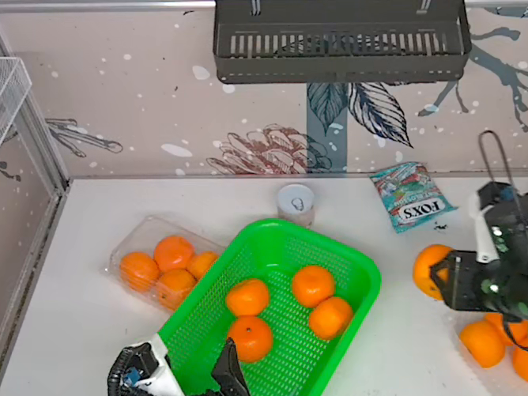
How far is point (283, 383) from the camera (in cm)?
93.2
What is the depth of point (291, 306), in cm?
102.5
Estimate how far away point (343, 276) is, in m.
1.012
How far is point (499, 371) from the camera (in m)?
0.929
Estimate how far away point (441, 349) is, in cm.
96.4
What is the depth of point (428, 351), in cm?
97.1
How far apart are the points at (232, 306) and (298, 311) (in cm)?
11.8
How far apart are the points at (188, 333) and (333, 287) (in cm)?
26.0
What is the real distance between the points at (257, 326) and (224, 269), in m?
0.115
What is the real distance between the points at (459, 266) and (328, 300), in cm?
36.0
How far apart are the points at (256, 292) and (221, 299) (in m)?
0.066
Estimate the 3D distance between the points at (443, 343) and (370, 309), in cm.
15.7
